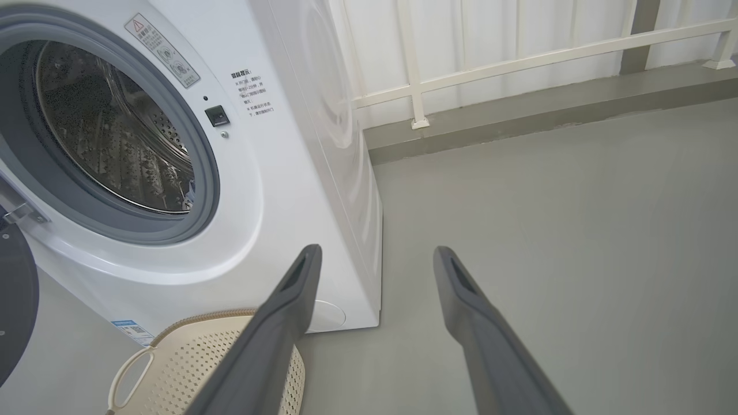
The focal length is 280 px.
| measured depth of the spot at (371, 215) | 25 inches |
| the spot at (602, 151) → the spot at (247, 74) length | 36 inches |
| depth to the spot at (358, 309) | 19 inches |
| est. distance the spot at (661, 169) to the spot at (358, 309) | 31 inches |
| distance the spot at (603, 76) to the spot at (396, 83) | 31 inches |
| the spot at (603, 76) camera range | 40 inches |
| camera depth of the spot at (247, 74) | 11 inches |
